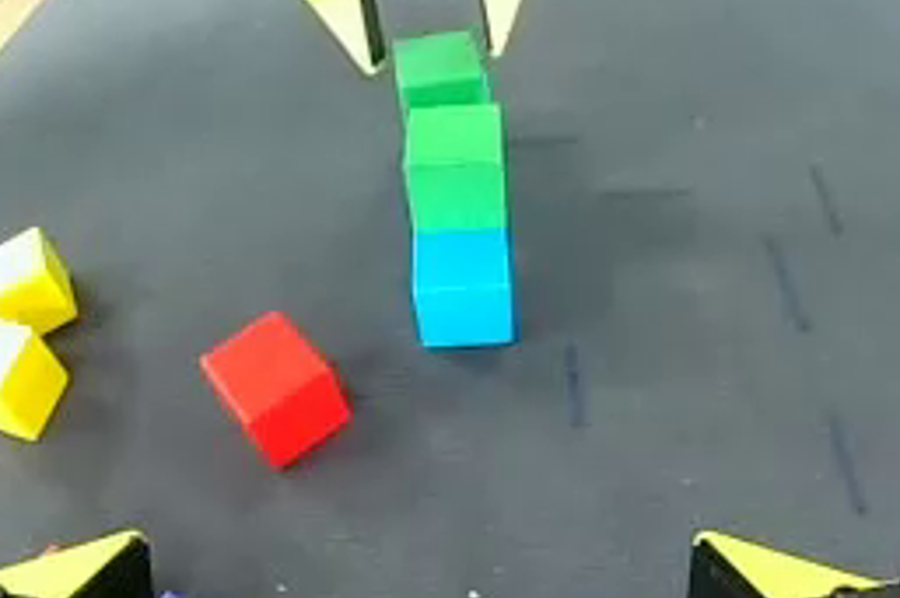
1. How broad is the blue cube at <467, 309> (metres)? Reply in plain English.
It measures about 0.03 m.
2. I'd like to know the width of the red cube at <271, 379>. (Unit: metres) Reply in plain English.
Probably around 0.03 m.
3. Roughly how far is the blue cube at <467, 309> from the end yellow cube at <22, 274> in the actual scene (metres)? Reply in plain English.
I get 0.17 m.
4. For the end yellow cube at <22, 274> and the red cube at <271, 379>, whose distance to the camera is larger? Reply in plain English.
Looks like the end yellow cube.
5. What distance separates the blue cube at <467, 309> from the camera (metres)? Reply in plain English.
0.23 m or so.
